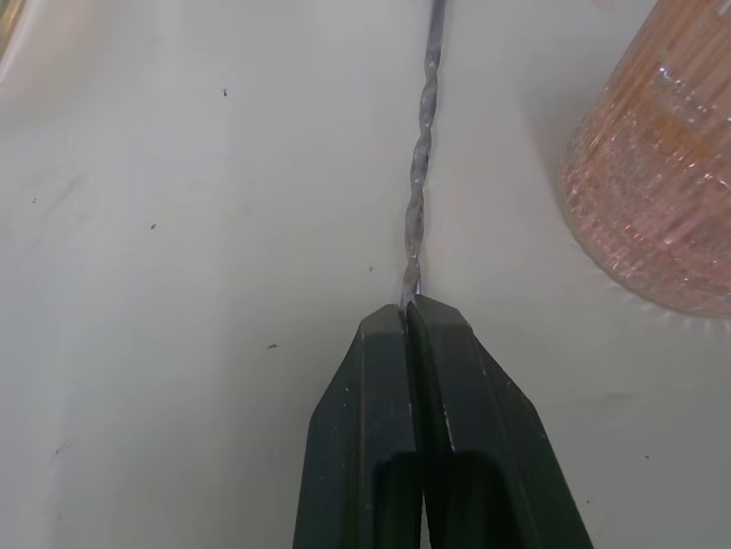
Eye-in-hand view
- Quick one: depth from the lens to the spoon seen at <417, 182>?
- 11.9 centimeters
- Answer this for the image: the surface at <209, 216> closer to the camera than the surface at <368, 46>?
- yes
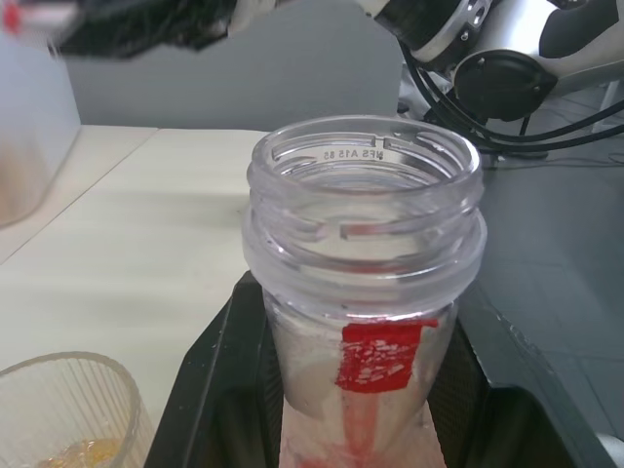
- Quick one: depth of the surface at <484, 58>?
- 24.9 centimeters
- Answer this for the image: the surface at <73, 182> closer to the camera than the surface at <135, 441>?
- no
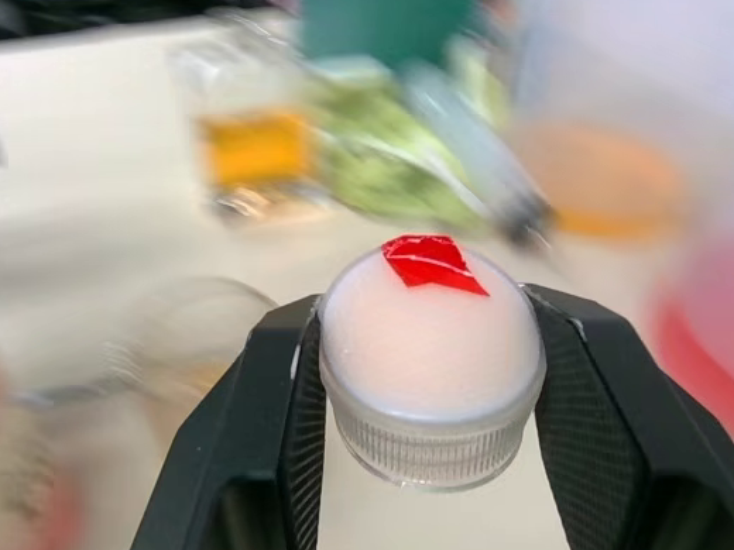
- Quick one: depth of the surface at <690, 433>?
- 5.9 centimeters
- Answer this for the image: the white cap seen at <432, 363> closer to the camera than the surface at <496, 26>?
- yes
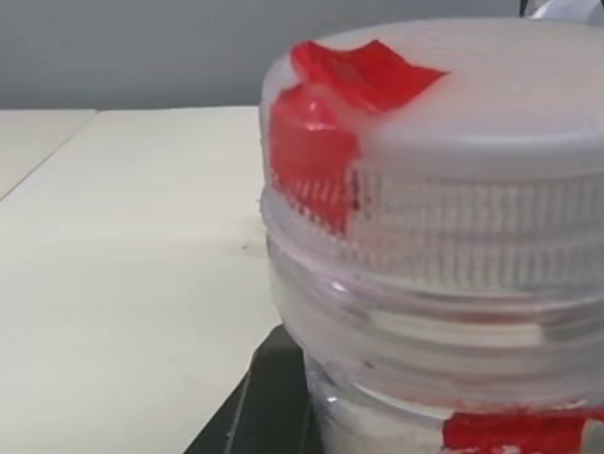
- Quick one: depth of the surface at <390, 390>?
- 5.6 centimeters
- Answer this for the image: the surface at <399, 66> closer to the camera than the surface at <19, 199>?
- yes
